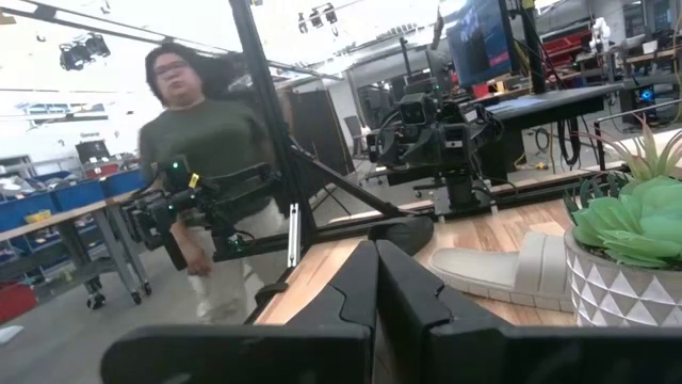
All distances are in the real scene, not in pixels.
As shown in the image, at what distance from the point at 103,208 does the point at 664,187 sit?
375.4 cm

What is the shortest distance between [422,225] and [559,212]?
0.249m

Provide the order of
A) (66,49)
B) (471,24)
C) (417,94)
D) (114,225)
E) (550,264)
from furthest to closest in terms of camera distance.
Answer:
(66,49)
(114,225)
(471,24)
(417,94)
(550,264)

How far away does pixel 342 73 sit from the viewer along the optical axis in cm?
480.5

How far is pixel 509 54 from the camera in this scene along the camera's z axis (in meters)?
0.932

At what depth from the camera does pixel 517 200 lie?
717 millimetres

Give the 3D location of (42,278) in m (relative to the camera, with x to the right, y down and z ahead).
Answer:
(-2.791, 0.783, 3.185)

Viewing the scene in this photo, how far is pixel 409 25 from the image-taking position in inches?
181.20

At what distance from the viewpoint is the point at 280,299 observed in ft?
1.976

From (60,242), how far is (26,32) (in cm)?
211.1

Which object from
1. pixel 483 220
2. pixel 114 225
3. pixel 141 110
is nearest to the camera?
pixel 483 220

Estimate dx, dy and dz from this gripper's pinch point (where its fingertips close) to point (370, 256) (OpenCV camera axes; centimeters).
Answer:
(-0.3, -0.2, -1.8)

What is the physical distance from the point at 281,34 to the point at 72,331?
4086 mm

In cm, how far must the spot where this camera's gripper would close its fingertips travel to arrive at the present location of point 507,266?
39.5

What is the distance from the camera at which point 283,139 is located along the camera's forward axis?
791 millimetres

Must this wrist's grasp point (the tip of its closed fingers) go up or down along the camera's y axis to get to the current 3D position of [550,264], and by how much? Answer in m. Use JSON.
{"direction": "down", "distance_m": 0.058}

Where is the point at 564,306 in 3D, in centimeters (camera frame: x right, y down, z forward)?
(23.9, 12.1, 37.1)

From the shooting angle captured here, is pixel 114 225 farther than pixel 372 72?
No

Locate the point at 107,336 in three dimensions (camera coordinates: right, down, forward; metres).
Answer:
(-1.801, 1.084, 2.623)

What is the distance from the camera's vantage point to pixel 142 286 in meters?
3.313

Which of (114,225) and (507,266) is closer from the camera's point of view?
(507,266)

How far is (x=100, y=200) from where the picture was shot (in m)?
3.088

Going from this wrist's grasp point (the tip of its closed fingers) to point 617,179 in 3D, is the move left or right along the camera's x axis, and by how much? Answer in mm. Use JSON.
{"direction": "right", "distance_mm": 209}

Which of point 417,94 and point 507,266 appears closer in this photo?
point 507,266

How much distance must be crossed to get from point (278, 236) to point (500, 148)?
739mm

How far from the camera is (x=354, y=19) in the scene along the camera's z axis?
15.161 ft

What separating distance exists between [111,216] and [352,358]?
3795 mm
